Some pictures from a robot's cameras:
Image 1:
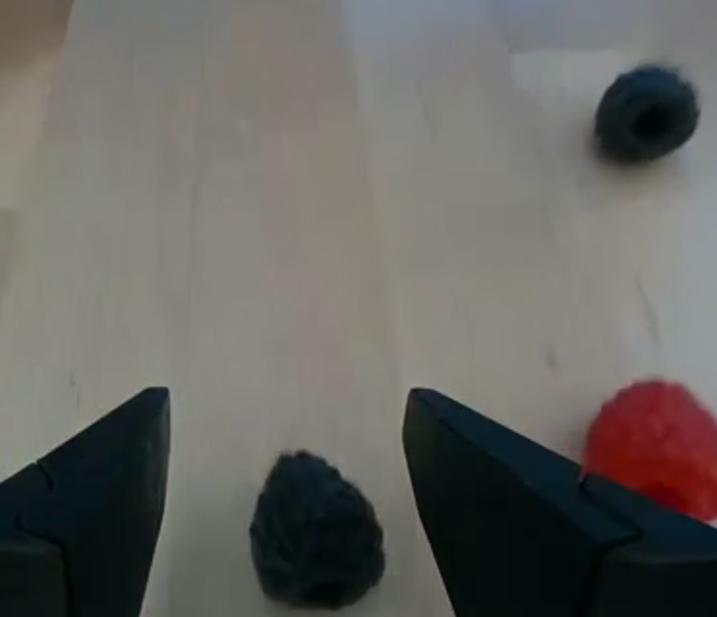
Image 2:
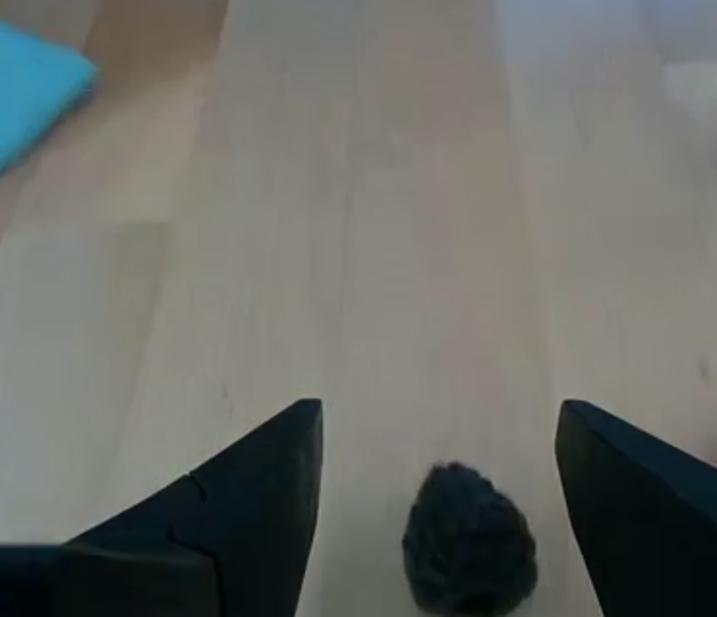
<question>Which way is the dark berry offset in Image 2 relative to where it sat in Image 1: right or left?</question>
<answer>Right</answer>
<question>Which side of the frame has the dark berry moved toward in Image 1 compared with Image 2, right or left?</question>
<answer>Left</answer>
